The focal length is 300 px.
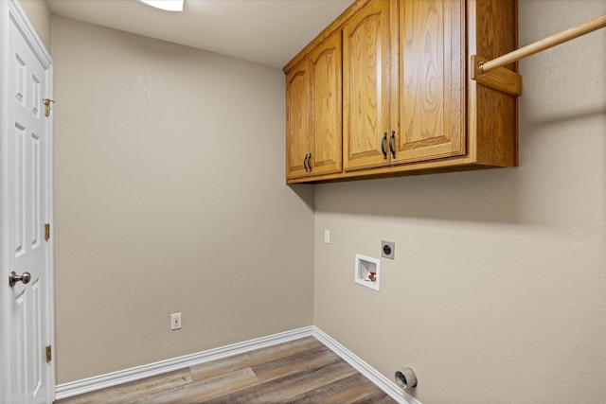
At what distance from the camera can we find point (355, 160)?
5.97ft

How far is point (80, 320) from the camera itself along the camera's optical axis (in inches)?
77.4

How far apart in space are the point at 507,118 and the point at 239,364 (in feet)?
7.75

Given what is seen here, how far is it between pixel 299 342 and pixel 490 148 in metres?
2.20

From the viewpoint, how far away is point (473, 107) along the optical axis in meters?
1.18

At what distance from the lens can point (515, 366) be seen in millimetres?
1317

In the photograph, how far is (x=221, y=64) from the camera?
2389 millimetres

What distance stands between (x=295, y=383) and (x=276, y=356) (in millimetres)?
396

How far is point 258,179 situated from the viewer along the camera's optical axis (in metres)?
2.55

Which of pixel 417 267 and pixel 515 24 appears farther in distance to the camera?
pixel 417 267

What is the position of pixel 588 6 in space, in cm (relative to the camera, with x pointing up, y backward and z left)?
(72, -110, -105)

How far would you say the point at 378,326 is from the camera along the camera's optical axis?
2070 mm

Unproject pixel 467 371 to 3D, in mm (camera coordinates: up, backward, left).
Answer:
(-862, -1512, -835)

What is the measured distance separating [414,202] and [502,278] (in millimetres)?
619

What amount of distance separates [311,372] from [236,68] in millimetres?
2450

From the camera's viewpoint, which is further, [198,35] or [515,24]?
[198,35]

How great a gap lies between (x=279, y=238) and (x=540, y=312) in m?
1.85

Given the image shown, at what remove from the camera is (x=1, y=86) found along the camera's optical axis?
3.78ft

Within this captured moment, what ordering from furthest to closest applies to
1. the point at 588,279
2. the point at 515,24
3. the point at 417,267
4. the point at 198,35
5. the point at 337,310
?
the point at 337,310
the point at 198,35
the point at 417,267
the point at 515,24
the point at 588,279

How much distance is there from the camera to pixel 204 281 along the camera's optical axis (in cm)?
235

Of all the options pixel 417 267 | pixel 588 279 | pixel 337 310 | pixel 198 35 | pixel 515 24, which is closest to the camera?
pixel 588 279

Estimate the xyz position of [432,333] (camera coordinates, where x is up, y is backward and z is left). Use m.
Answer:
(-0.75, -1.69, -0.73)

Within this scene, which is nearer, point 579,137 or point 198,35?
point 579,137
